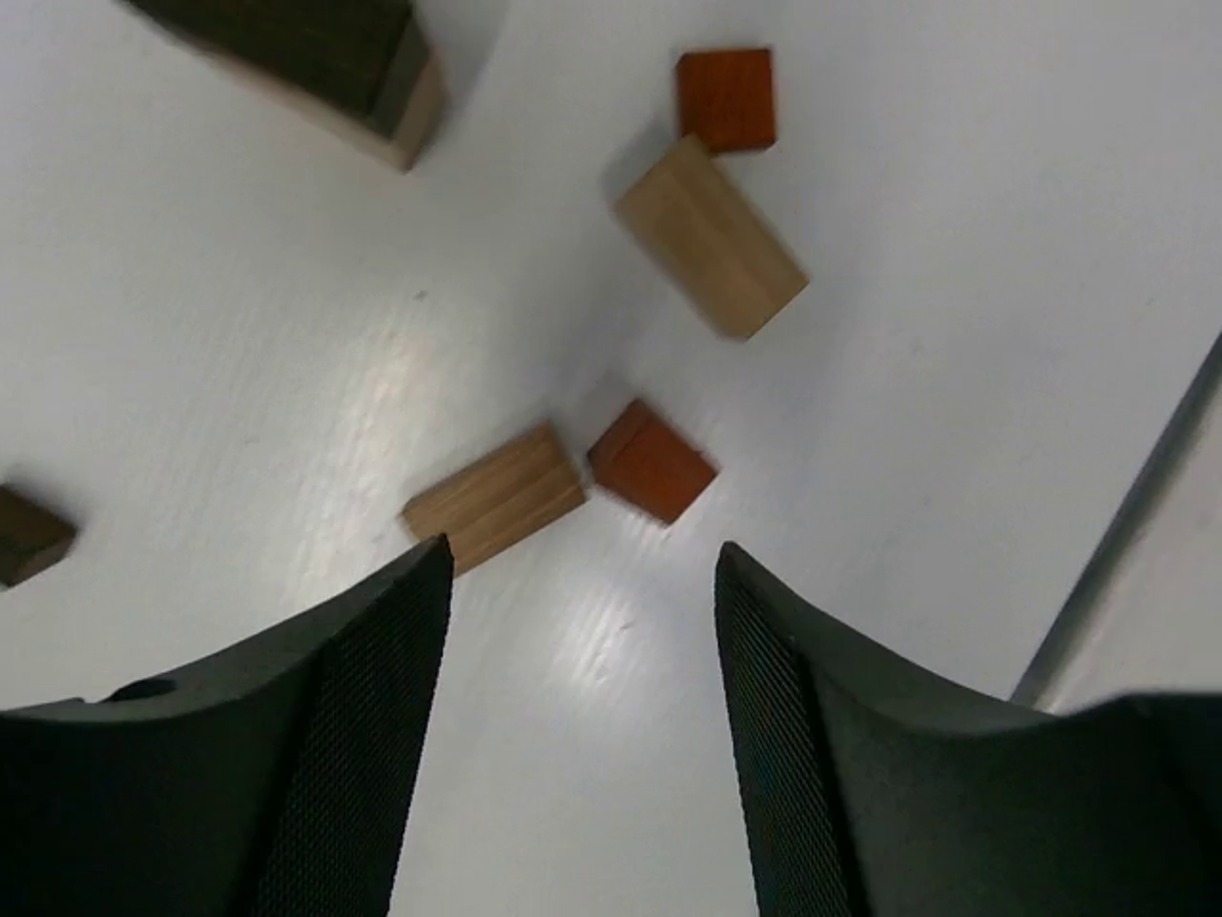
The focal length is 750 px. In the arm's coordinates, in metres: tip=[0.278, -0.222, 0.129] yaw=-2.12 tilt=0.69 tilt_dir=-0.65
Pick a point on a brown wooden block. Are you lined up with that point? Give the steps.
Brown wooden block: at (642, 459)
Going straight down, the gripper lands at: (566, 452)
Gap right in the image ~ 0.024 m
Gap up in the image ~ 0.001 m
Image right, in the arm's axes = (cos(yaw), sin(yaw)) = (cos(-2.12), sin(-2.12)) = (-0.522, -0.853)
Image up, in the arm's axes = (-sin(yaw), cos(yaw)) = (0.853, -0.522)
Move = gap right * image right + gap up * image up = 0.024 * (-0.522, -0.853) + 0.001 * (0.853, -0.522) = (-0.012, -0.021) m
Target = tip + move = (0.278, -0.222) + (-0.012, -0.021) = (0.266, -0.243) m
Length of the move = sqrt((-0.012)**2 + (-0.021)**2) = 0.024 m
Lined up (within 0.02 m)? 0.024 >= 0.02, so no
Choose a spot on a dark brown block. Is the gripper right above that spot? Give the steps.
Dark brown block: at (35, 539)
Going straight down, the gripper lands at: (566, 452)
Gap right in the image ~ -0.172 m
Gap up in the image ~ -0.027 m
Image right, in the arm's axes = (cos(yaw), sin(yaw)) = (cos(-2.12), sin(-2.12)) = (-0.522, -0.853)
Image up, in the arm's axes = (-sin(yaw), cos(yaw)) = (0.853, -0.522)
Move = gap right * image right + gap up * image up = -0.172 * (-0.522, -0.853) + (-0.027) * (0.853, -0.522) = (0.067, 0.161) m
Target = tip + move = (0.278, -0.222) + (0.067, 0.161) = (0.345, -0.061) m
Length of the move = sqrt(0.067**2 + 0.161**2) = 0.174 m
Lined up (within 0.02 m)? 0.174 >= 0.02, so no
